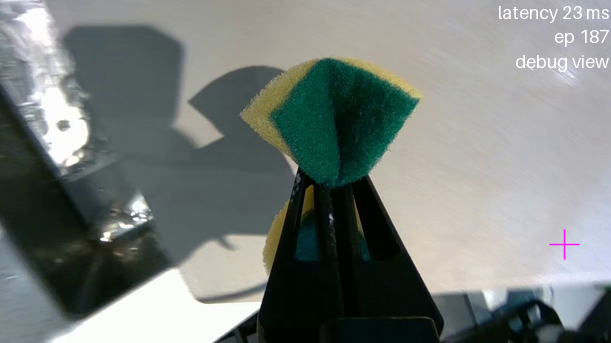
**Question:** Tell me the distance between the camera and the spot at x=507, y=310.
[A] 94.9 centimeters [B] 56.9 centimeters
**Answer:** B

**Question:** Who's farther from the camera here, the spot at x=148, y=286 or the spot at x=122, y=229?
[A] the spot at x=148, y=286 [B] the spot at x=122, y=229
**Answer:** B

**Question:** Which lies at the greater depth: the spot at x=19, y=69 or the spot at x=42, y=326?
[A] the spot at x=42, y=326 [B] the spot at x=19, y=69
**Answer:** B

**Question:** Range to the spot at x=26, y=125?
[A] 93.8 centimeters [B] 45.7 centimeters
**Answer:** B

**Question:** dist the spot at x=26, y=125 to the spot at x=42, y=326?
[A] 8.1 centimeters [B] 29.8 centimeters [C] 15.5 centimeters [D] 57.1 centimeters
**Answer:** B

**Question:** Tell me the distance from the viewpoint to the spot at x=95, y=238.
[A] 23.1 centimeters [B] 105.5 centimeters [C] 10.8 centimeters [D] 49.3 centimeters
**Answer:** D

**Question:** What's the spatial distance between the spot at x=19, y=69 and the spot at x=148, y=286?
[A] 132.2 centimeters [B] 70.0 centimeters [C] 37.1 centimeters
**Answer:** C

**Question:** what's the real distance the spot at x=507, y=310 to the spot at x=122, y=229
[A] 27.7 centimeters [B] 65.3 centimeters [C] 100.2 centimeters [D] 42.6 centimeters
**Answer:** B

